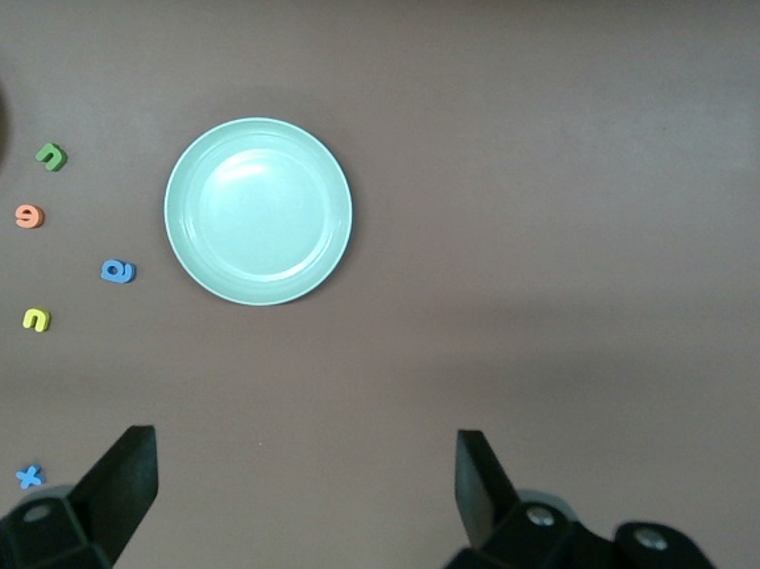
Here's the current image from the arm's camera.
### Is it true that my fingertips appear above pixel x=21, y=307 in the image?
No.

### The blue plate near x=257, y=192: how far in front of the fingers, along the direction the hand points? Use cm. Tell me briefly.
Roughly 41 cm.

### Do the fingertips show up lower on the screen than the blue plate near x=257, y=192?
Yes.

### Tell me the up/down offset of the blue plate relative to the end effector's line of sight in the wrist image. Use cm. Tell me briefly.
Moving 8 cm up aligns it.

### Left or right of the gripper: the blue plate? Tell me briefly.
Left, judging by the image.

